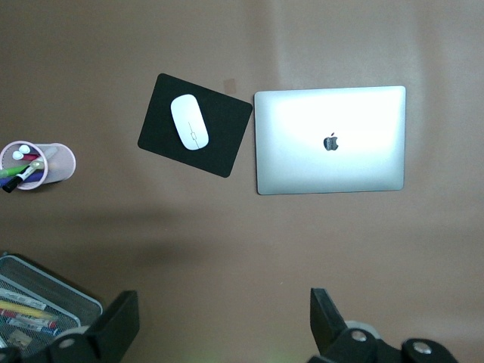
Placing cropped thumbnails of the apple logo and the mouse side by side in their original left-to-right order, which would be at the left end, the apple logo or the mouse? Format: JSON
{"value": "the mouse"}
Scanning the image from left to right, is the apple logo passed before the mouse? Format: JSON
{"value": "no"}
